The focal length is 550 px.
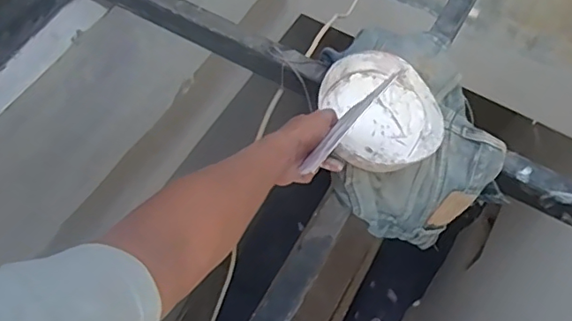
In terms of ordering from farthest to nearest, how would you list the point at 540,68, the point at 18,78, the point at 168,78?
the point at 540,68 → the point at 168,78 → the point at 18,78

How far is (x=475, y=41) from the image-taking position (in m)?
1.64

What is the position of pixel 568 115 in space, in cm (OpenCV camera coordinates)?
(85.9, -13.6, 167.9)

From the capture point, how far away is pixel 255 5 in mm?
1599

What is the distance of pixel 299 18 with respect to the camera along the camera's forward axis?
6.354ft

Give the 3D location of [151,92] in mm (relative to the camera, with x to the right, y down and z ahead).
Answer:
(-317, -161, 1298)

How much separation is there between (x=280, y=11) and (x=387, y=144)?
108.5cm

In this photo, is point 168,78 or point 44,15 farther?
point 168,78

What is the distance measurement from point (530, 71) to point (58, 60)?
1.32 meters

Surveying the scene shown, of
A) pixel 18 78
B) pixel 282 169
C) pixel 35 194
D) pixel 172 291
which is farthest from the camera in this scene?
pixel 35 194

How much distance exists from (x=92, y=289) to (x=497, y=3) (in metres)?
1.46

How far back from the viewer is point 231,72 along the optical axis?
169.5 cm

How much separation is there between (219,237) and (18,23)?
694mm

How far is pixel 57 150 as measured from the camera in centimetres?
111.5

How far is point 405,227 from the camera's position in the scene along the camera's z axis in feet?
2.82

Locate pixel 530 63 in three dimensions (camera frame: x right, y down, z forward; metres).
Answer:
(0.720, -0.285, 1.626)

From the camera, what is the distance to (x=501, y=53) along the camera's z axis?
1.64 m

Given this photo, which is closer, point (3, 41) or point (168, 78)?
point (3, 41)

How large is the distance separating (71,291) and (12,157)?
79.9 cm

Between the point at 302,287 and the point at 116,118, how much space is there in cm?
71.0

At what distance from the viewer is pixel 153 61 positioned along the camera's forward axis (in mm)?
1241

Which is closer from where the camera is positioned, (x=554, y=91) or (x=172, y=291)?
(x=172, y=291)

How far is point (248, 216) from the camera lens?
53.8cm
